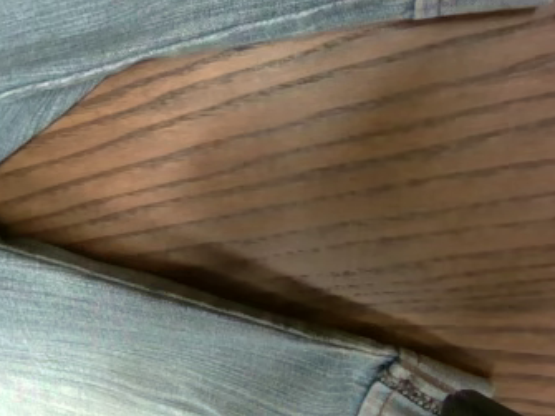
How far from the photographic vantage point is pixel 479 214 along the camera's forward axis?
0.18 m

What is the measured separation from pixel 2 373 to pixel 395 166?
7.21 inches

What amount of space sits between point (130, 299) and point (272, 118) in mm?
84

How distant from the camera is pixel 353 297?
0.20m

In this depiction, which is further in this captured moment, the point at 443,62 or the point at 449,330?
the point at 449,330

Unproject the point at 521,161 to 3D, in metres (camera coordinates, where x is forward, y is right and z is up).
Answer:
(0.177, 0.073, 0.014)

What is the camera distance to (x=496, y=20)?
0.17 metres

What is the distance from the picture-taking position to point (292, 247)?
7.62 inches

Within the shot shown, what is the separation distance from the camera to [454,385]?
0.634 ft

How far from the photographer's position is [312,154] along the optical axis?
18.4 cm

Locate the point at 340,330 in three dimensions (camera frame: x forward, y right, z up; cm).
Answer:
(19.9, 2.2, -4.4)

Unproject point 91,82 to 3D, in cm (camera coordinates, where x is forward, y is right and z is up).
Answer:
(18.6, -6.6, 4.5)

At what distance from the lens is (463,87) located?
0.17 meters

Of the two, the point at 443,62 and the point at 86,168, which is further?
the point at 86,168

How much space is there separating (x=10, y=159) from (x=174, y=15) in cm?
8.6

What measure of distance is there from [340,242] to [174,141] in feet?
0.22

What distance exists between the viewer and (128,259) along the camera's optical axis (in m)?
0.20

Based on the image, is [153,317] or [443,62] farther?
[153,317]

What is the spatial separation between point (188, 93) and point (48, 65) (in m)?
0.05

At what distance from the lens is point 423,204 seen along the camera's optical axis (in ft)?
0.60

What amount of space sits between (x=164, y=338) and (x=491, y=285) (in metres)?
0.12
